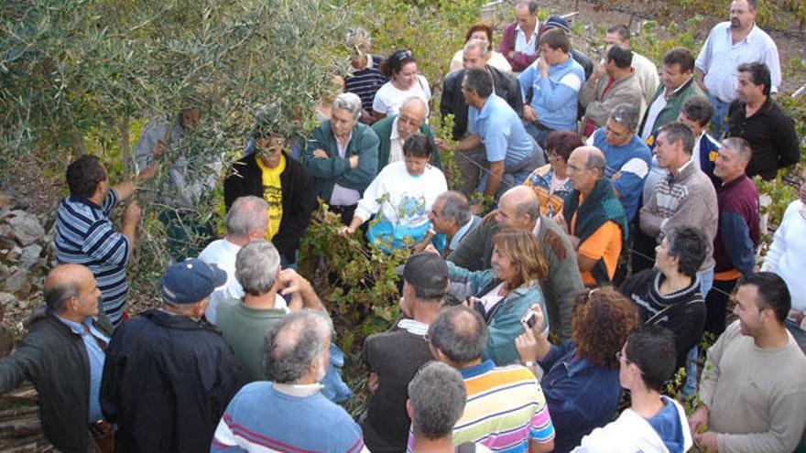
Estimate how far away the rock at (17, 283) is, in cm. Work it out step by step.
Opposite edges: (2, 283), (30, 283)
Actual span ≈ 24.9 cm
Span in pixels = 30 - 2 = 28 px
Focal length ≈ 860 px
Distance = focal length × actual span / span in pixels = 860 × 24.9 / 28 = 764.8 cm
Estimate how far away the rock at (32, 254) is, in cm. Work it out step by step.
Opposite edges: (30, 244), (30, 268)
Actual span ≈ 22.1 cm
Span in pixels = 268 - 244 = 24 px
Distance = focal length × actual span / span in pixels = 860 × 22.1 / 24 = 791.9 cm
